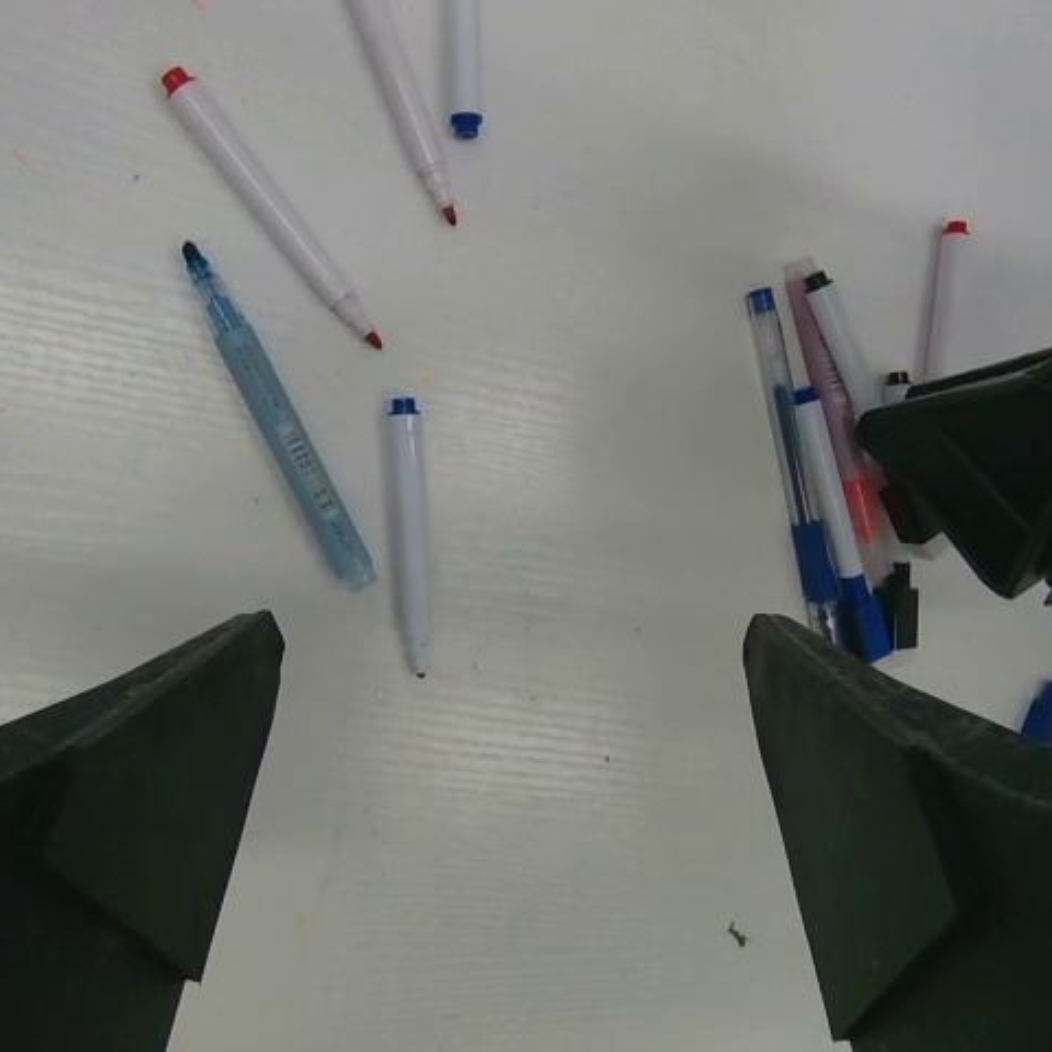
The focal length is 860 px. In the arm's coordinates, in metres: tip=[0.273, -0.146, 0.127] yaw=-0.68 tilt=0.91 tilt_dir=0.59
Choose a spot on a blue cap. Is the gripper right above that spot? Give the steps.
Blue cap: at (463, 121)
Going straight down, the gripper lands at: (387, 577)
Offset right in the image ≈ 0.022 m
Offset up in the image ≈ 0.135 m
Image right, in the arm's axes = (cos(yaw), sin(yaw)) = (cos(-0.68), sin(-0.68)) = (0.778, -0.629)
Image up, in the arm's axes = (-sin(yaw), cos(yaw)) = (0.629, 0.778)
Move = offset right × image right + offset up × image up = 0.022 × (0.778, -0.629) + 0.135 × (0.629, 0.778) = (0.102, 0.091) m
New position = tip + move = (0.273, -0.146) + (0.102, 0.091) = (0.375, -0.055) m
Length of the move = √(0.102² + 0.091²) = 0.137 m
Lined up (within 0.02 m)? 0.137 ≥ 0.02, so no
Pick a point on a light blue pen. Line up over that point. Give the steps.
Light blue pen: at (244, 356)
Going straight down, the gripper lands at: (387, 577)
Offset right in the image ≈ -0.040 m
Offset up in the image ≈ 0.063 m
Image right, in the arm's axes = (cos(yaw), sin(yaw)) = (cos(-0.68), sin(-0.68)) = (0.778, -0.629)
Image up, in the arm's axes = (-sin(yaw), cos(yaw)) = (0.629, 0.778)
Move = offset right × image right + offset up × image up = -0.040 × (0.778, -0.629) + 0.063 × (0.629, 0.778) = (0.009, 0.074) m
New position = tip + move = (0.273, -0.146) + (0.009, 0.074) = (0.282, -0.072) m
Length of the move = √(0.009² + 0.074²) = 0.075 m
Lined up before moving (within 0.02 m)? 0.075 ≥ 0.02, so no
